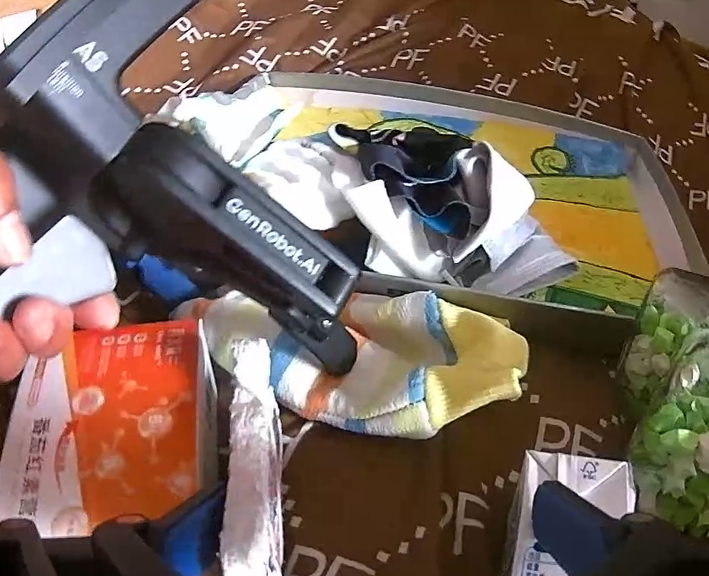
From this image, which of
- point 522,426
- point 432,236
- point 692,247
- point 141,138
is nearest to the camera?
point 141,138

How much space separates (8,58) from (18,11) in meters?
0.65

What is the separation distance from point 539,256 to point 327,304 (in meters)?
0.19

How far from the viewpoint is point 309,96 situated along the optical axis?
472 millimetres

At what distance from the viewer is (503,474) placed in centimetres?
20.3

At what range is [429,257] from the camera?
0.28 meters

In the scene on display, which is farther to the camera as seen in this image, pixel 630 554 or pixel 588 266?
pixel 588 266

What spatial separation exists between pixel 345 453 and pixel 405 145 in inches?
6.80

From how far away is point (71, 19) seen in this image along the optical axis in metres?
0.12

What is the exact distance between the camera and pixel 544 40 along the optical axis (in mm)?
497

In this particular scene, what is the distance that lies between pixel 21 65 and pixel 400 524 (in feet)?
0.65

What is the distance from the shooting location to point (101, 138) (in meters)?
0.14

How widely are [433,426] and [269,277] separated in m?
0.09

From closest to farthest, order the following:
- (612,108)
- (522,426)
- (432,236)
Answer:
(522,426)
(432,236)
(612,108)

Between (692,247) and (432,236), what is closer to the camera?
(432,236)

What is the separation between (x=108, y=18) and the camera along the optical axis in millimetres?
131

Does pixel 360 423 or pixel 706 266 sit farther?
pixel 706 266

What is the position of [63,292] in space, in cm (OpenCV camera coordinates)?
(-10.0, -0.1, 16.3)

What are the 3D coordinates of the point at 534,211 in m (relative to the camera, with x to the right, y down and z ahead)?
(0.132, -0.059, 0.378)

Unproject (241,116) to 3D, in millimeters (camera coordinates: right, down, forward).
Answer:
(-70, -107, 312)

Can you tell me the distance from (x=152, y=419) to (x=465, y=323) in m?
0.14

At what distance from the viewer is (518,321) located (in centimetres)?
26.6

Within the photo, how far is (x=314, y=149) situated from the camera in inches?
11.77
